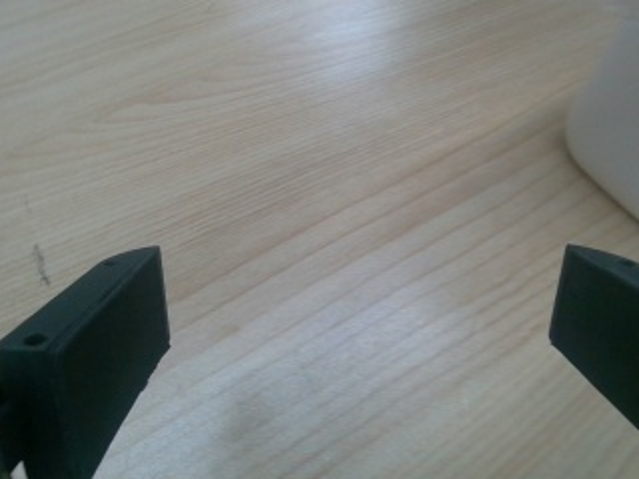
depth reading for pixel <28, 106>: 8.0 inches
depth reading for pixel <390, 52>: 8.6 inches
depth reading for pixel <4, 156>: 7.4 inches
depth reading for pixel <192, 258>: 6.4 inches
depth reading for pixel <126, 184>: 7.1 inches
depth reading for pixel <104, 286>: 2.9 inches
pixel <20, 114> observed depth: 7.9 inches
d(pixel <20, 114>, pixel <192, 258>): 4.8 inches
